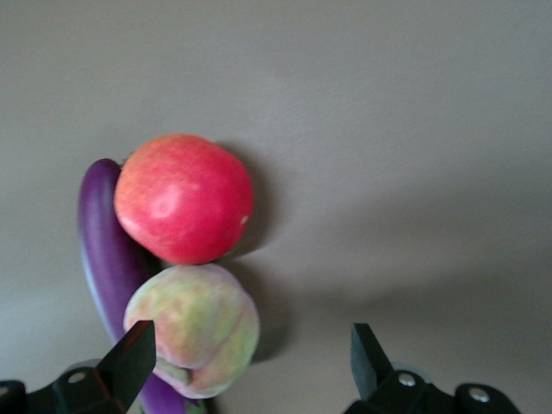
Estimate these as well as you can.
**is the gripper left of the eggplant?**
No.

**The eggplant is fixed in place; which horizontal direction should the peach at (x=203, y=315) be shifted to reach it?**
Left.

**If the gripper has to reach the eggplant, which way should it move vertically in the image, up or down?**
Up.

